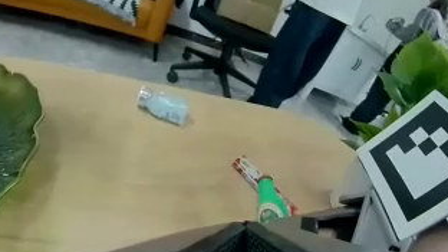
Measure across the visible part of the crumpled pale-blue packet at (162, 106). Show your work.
Actual size ≈ 8.4 cm
Edges: (136, 99), (187, 114)
Apparent size = √((187 - 136)² + (114 - 99)²) = 53 px
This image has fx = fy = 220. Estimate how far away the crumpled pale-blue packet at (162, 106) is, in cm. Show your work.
Distance from the camera = focal length × actual size / apparent size = 220 × 8.4 / 53 = 34.9 cm
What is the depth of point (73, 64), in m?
0.98
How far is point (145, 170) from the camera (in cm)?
25.5
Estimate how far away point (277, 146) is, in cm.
42.2
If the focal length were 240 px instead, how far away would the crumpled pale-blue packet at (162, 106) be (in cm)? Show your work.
Distance from the camera = focal length × actual size / apparent size = 240 × 8.4 / 53 = 38.0 cm
